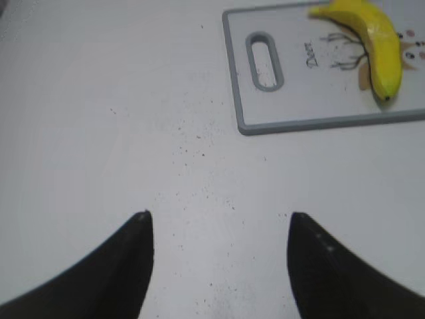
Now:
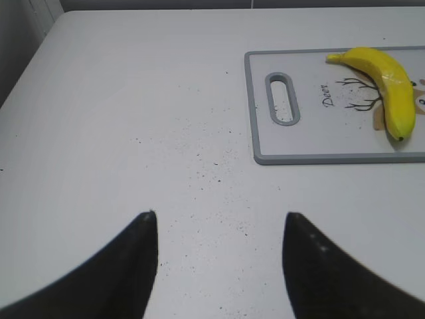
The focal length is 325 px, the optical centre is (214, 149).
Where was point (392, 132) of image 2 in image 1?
[378, 92]
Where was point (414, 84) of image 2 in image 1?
[401, 36]
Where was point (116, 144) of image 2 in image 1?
[92, 123]
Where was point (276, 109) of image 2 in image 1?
[259, 73]
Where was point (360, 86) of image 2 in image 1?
[345, 42]
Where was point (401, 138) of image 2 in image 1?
[387, 98]
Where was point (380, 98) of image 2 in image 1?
[365, 54]
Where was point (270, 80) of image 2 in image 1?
[251, 41]
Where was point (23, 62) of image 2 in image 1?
out of view
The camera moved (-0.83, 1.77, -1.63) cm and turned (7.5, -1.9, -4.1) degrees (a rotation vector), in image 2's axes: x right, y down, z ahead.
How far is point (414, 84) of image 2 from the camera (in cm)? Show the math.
In image 1: (401, 36)
Lens distortion: small
With the camera's turn undone = (401, 36) rotated by (-7.5, 1.9, 4.1) degrees = (415, 94)
Disparity in y = 94 - 84 = 10 px
Pixels from centre = 94 - 149 = -55 px
Depth = (focal length * move down - pixels from centre * move ahead) / disparity = (325 * 1.77 - (-55) * (-1.63)) / 10 = (575.25 - 89.65) / 10 = 485.6 / 10 = 48.6 cm
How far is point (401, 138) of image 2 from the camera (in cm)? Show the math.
In image 1: (387, 98)
Lens distortion: small
With the camera's turn undone = (387, 98) rotated by (-7.5, 1.9, 4.1) degrees = (401, 153)
Disparity in y = 153 - 138 = 15 px
Pixels from centre = 153 - 149 = 4 px
Depth = (focal length * move down - pixels from centre * move ahead) / disparity = (325 * 1.77 - 4 * (-1.63)) / 15 = (575.25 - (-6.52)) / 15 = 581.77 / 15 = 38.8 cm
